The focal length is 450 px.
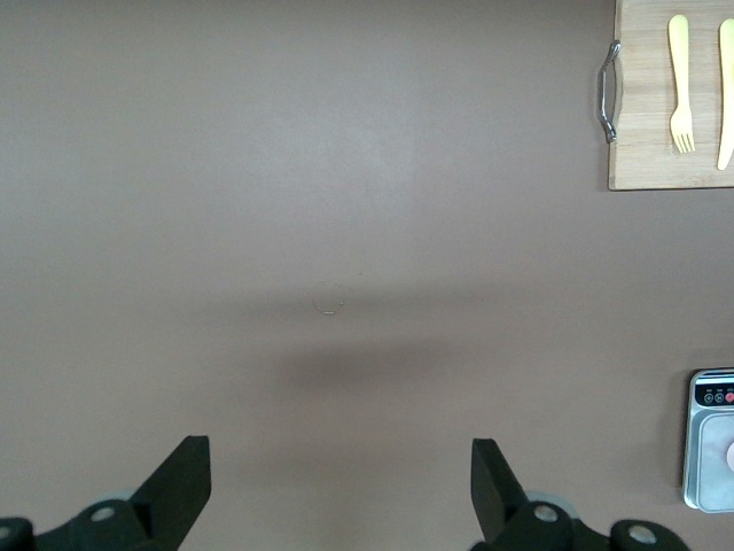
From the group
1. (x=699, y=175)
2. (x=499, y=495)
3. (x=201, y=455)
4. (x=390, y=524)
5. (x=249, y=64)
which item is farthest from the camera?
(x=390, y=524)

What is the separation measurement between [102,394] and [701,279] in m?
0.817

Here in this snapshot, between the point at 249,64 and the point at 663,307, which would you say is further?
the point at 663,307

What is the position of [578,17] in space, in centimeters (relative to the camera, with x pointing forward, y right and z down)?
(53.4, 25.2, -31.8)

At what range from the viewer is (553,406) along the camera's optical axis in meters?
0.613

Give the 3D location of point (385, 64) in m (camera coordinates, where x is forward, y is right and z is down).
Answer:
(0.535, 0.019, -0.261)

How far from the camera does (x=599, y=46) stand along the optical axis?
0.540 m

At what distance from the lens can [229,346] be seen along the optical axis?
585 millimetres

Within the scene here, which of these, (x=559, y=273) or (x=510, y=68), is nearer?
(x=510, y=68)

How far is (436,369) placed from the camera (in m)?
0.599

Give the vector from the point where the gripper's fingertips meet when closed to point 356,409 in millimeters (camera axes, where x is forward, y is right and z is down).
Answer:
(440, -9, 113)

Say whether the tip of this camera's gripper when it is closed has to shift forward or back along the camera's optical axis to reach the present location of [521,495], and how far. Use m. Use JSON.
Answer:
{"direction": "back", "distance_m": 0.050}

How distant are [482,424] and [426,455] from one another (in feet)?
0.293

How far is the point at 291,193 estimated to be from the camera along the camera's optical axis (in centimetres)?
55.6

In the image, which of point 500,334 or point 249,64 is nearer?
point 249,64

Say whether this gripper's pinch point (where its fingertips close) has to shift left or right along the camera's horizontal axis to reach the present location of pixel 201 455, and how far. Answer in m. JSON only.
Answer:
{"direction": "left", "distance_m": 0.046}

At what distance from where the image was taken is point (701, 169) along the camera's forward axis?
56.4 centimetres

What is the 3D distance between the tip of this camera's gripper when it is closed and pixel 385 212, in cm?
42.7

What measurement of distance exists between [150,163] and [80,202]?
10.2cm

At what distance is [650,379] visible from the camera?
611 millimetres

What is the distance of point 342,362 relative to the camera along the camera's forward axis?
59.3 centimetres

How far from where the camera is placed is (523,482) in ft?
2.065

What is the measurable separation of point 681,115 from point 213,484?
78.5 cm

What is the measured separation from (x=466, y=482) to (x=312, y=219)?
0.424m

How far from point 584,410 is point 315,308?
0.398 m

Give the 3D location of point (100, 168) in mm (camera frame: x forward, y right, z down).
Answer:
(544, -333, -139)

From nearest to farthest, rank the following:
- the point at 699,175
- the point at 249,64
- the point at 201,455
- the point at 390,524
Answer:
1. the point at 201,455
2. the point at 249,64
3. the point at 699,175
4. the point at 390,524
